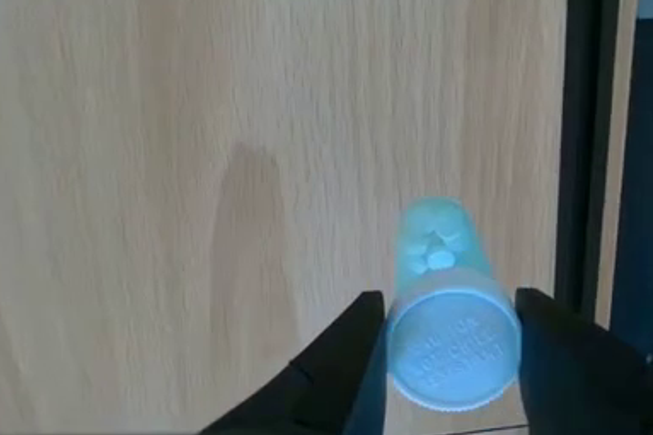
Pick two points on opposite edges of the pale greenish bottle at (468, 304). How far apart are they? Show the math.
Actual size: about 2.1 cm
Opposite edges: (392, 304), (512, 304)
Apparent size = 512 - 392 = 120 px
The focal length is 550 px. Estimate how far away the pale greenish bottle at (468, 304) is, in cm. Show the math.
Distance from the camera = focal length * actual size / apparent size = 550 * 2.1 / 120 = 9.6 cm
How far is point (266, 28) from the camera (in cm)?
15.6
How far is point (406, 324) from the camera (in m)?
0.10
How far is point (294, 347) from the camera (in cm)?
18.9
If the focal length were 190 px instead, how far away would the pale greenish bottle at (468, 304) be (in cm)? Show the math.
Distance from the camera = focal length * actual size / apparent size = 190 * 2.1 / 120 = 3.3 cm
